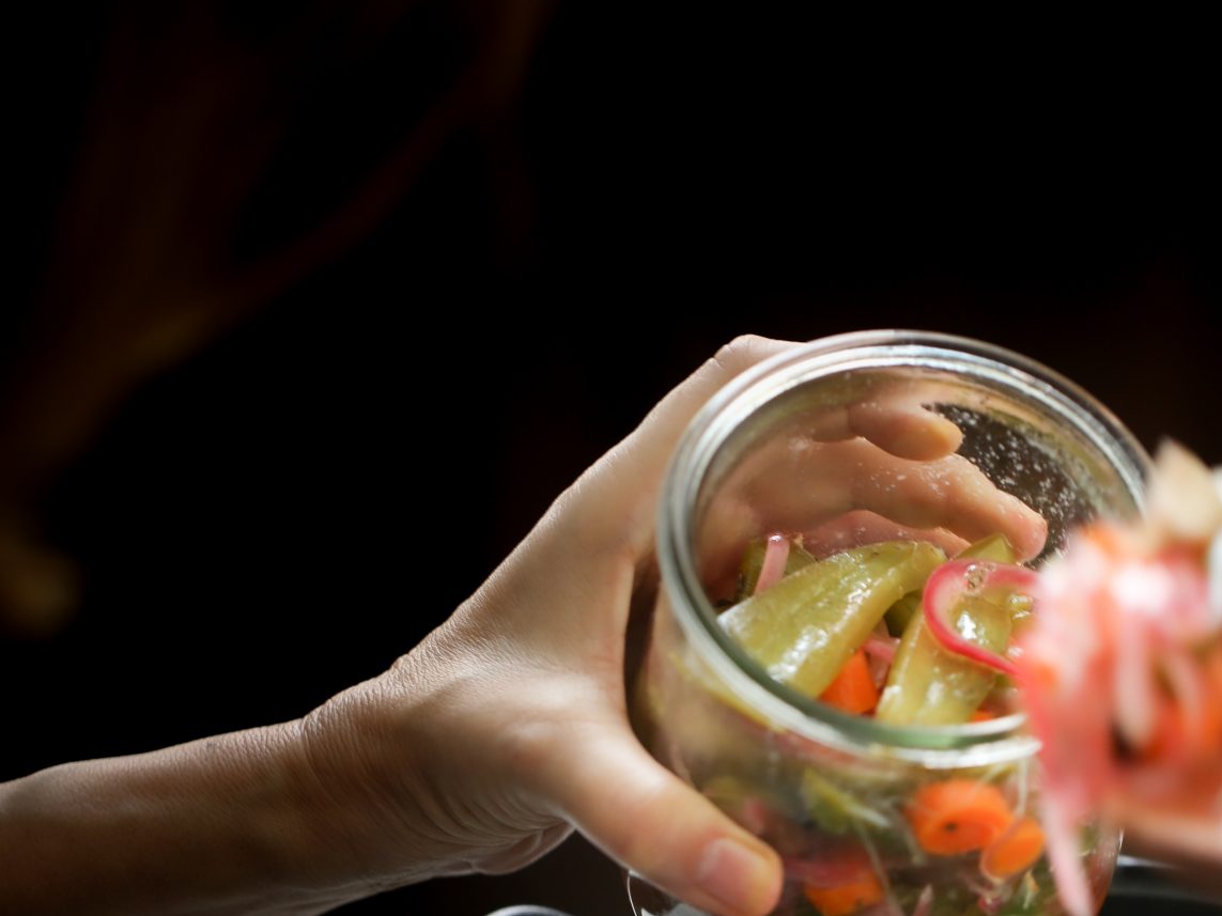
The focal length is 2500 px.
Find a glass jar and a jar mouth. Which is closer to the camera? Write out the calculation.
Glass jar: pixel (833, 770), depth ~ 44.3 cm
Jar mouth: pixel (814, 370), depth ~ 49.9 cm
Comparison: 44.3 < 49.9
Closer to the camera: glass jar
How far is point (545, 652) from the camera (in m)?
0.52
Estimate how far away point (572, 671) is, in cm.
51.6
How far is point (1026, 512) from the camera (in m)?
0.52
